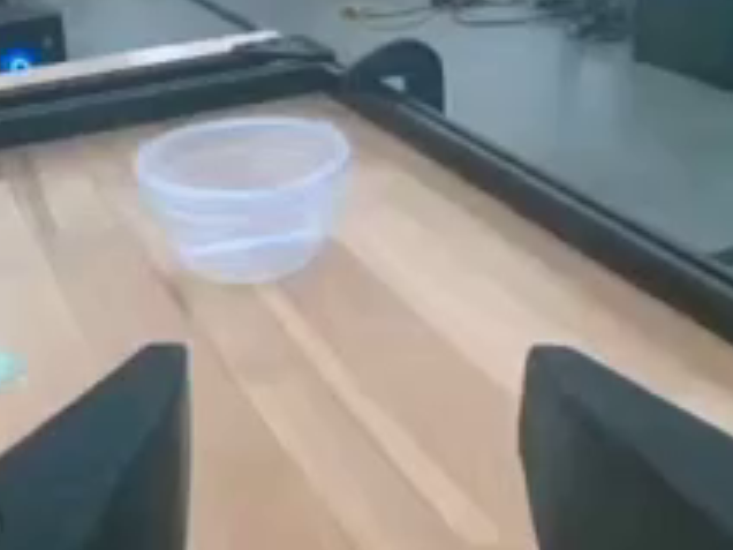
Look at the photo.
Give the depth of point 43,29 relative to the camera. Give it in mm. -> The camera is 1994 mm from point 43,29.
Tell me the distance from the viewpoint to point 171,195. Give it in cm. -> 53.5 cm or so.
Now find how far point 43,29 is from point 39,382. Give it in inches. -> Just about 65.4 in.
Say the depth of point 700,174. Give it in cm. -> I'd estimate 242.9 cm.
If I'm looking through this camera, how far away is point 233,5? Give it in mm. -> About 3196 mm.
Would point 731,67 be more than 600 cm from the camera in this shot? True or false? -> False.
